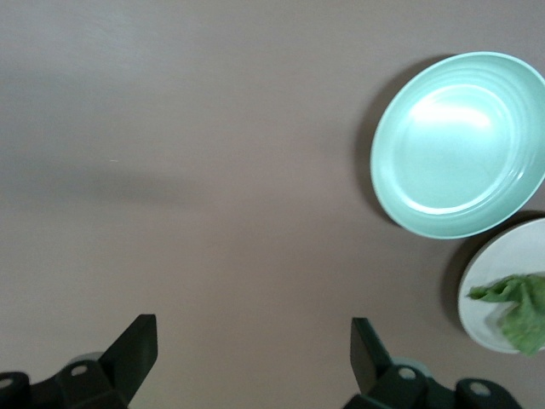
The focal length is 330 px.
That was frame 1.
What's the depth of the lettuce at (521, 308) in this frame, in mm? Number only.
418

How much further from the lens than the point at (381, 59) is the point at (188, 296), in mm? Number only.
89

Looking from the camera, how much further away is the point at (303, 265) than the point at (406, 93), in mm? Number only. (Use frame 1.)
86

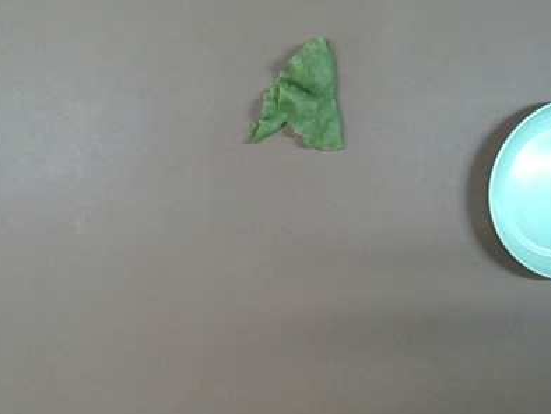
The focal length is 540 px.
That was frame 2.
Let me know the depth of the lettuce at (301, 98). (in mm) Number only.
587

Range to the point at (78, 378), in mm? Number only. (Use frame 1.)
104

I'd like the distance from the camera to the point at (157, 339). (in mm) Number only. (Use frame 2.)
601

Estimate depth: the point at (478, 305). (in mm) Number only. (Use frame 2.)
639

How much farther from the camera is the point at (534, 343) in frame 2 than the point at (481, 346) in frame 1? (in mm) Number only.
176

